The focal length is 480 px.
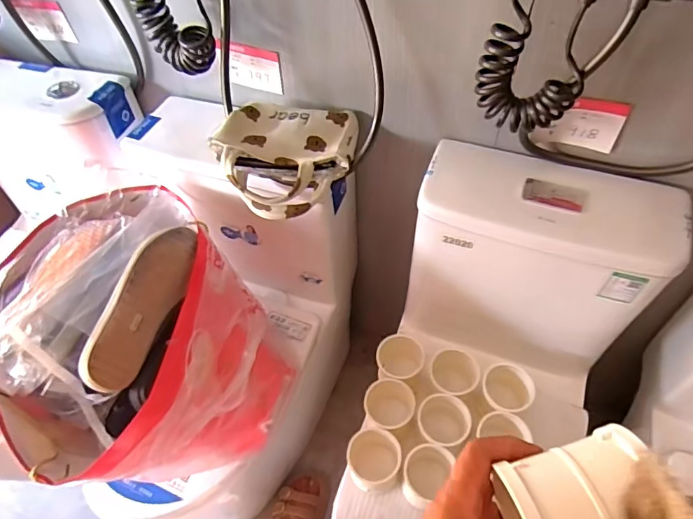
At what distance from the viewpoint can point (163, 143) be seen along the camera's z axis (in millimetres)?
933

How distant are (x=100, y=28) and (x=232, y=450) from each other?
0.821m

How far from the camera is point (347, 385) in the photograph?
1.382 metres

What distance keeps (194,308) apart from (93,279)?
0.449 feet

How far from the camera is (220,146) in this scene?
2.494ft

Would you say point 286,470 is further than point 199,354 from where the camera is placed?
Yes

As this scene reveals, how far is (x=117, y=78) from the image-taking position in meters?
0.948

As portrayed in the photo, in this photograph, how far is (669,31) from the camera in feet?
1.952

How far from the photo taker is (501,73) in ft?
1.983

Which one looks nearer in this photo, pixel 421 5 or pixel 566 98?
pixel 566 98

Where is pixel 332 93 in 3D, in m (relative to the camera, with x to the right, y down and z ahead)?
(-0.025, -0.288, 0.836)

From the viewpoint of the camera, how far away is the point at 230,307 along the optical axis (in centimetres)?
75.0

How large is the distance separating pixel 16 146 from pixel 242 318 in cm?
69.6

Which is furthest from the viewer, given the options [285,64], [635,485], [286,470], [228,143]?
[286,470]

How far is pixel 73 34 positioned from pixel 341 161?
66.2 cm

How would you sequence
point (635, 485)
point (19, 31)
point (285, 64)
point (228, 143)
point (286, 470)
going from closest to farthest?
point (635, 485) → point (228, 143) → point (285, 64) → point (19, 31) → point (286, 470)

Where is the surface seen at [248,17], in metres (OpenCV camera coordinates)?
(-0.160, -0.393, 0.784)

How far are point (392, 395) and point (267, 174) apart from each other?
42.1 centimetres

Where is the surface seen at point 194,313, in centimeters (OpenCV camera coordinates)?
(-21.5, 7.6, 68.6)

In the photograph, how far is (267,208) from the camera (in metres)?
0.731

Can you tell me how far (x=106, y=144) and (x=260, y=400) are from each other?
599 mm

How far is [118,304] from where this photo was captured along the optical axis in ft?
2.065

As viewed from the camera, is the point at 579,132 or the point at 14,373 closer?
the point at 14,373
